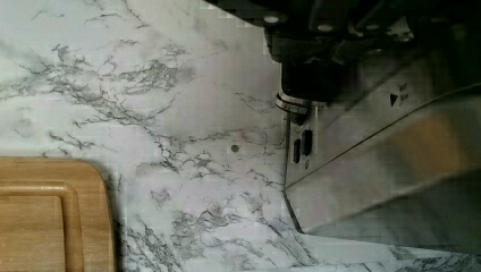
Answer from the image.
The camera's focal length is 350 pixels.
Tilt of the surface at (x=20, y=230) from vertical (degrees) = 89
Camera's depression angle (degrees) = 65
